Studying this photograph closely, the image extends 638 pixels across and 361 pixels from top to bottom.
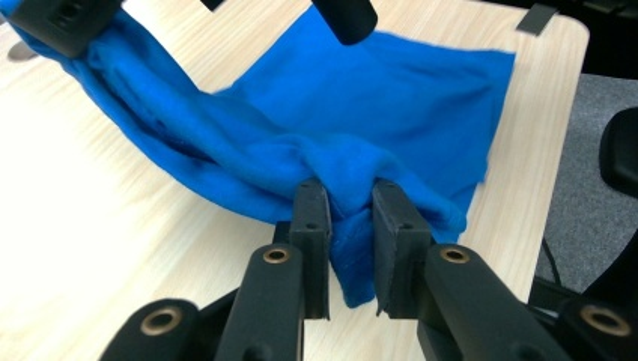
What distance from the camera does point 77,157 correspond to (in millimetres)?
261

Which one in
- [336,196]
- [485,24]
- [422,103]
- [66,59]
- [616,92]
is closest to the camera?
[336,196]

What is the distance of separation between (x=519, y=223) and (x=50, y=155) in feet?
1.160

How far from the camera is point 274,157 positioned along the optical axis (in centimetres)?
10.7

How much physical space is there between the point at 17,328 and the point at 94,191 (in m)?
0.094

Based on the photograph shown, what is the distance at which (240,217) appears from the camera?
8.68 inches

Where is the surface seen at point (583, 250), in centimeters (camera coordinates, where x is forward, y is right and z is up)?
(86.3, 70.4, -18.6)

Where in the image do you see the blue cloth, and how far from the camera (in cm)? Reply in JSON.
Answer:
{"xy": [361, 113], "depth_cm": 26.2}

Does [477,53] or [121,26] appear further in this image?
[477,53]

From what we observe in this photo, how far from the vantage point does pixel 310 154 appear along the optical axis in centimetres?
10.4

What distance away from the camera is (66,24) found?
4.05 inches

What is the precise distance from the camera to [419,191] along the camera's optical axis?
10.5 centimetres

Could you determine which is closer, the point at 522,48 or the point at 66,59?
the point at 66,59

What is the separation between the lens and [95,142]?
0.883ft

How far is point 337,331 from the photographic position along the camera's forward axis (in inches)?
6.95

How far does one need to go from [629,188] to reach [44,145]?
0.454 meters

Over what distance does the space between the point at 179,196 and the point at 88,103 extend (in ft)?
0.505

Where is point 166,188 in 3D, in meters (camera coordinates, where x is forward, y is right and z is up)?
(0.238, -0.111, -0.006)
